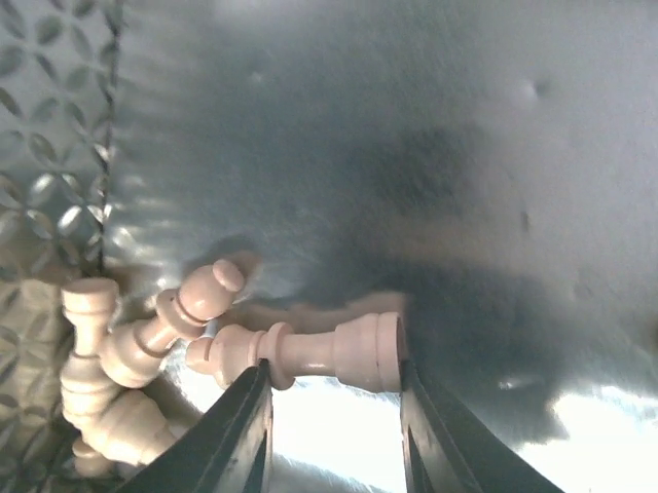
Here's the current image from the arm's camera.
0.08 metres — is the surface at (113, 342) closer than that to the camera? no
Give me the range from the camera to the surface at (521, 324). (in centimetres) 9.3 centimetres
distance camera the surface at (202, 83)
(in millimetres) 102 millimetres
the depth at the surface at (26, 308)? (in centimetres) 9.6 centimetres
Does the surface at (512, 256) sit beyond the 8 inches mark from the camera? no
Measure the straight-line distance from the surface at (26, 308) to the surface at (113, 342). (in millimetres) 22 millimetres
